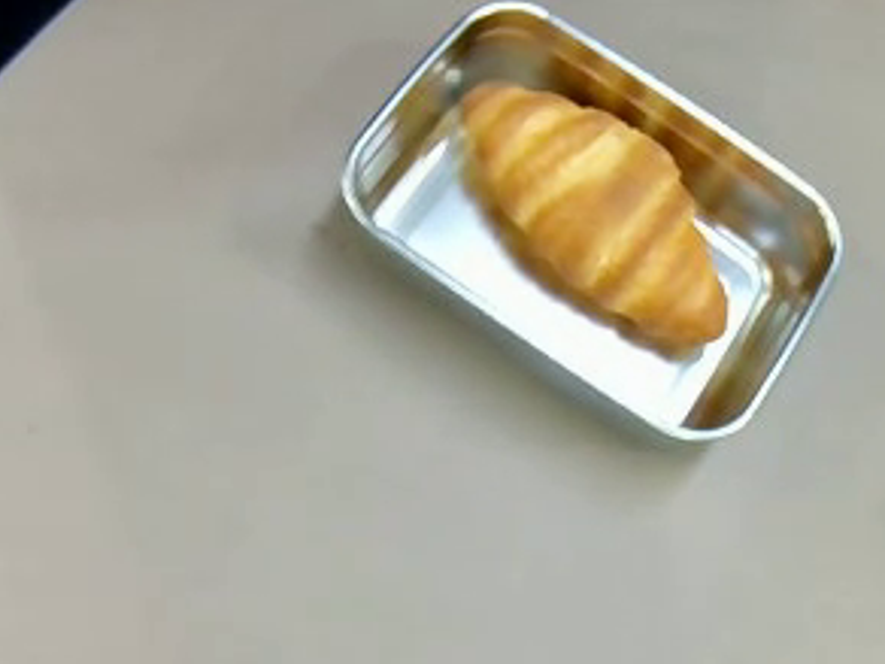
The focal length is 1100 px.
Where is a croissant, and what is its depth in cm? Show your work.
Position in the image: (589, 195)
Endpoints: (477, 87), (722, 331)
Size in the image = √((722 - 477)² + (331 - 87)²) = 346 px
Physical size ≈ 14.8 cm
Distance from the camera = focal length × physical size / size in the image = 1100 × 14.8 / 346 = 47.1 cm
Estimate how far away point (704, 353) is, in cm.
47.3
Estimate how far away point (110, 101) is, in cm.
45.4
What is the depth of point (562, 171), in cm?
43.8
